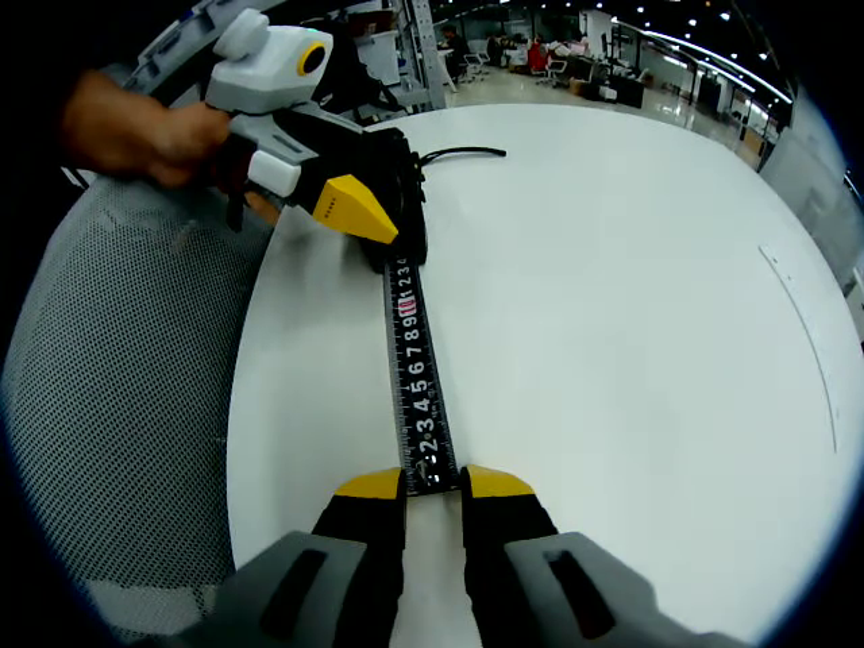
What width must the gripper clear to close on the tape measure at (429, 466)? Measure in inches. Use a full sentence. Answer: The tape measure at (429, 466) has a width of 0.9 inches.
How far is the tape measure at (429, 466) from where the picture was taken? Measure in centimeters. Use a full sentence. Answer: In camera coordinates, the tape measure at (429, 466) has a depth of 11.6 centimeters.
